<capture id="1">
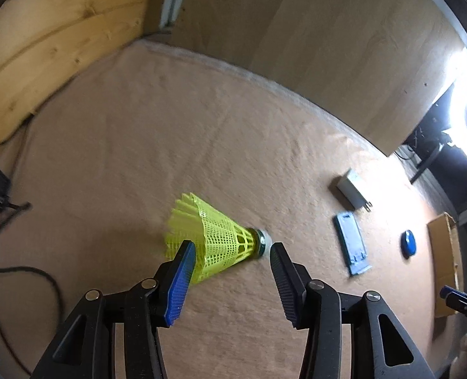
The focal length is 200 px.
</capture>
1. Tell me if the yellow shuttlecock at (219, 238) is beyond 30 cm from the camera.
no
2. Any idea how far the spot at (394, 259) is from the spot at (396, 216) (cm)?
8.9 cm
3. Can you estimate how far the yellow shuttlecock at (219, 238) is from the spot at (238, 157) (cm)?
10.4 cm
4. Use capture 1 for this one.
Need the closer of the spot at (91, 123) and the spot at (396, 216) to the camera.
the spot at (91, 123)
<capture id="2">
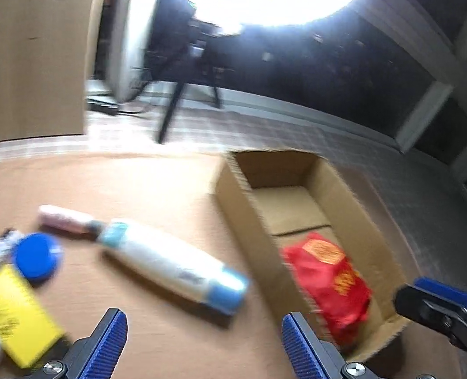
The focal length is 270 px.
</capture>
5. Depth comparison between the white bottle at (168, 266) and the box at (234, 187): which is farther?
the box
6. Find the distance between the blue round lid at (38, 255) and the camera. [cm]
19.2 cm
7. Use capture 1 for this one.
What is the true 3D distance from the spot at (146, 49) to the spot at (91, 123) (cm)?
20.5 cm
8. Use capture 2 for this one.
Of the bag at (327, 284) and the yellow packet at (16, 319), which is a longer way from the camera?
the bag
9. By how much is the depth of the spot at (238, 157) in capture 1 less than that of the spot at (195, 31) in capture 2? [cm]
14.4 cm
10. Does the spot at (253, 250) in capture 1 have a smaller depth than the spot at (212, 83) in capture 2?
yes
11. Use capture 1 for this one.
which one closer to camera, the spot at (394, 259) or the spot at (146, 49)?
the spot at (394, 259)
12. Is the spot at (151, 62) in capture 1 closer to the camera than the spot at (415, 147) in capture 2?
yes
